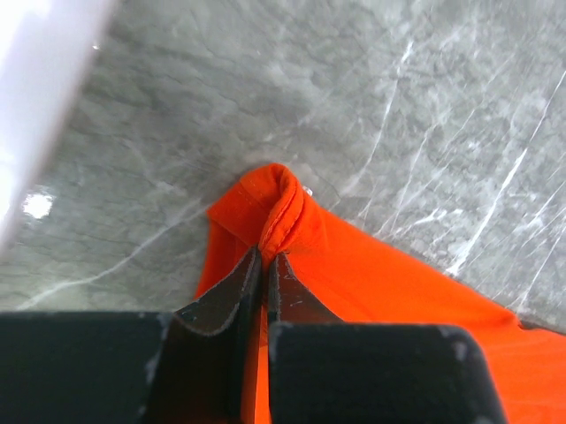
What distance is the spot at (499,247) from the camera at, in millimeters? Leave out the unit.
266
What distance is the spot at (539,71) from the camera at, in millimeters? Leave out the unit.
219
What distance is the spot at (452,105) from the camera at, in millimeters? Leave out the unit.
199
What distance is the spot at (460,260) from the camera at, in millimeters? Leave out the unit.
251
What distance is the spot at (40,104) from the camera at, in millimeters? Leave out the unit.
120
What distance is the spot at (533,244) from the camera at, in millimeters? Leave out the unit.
285
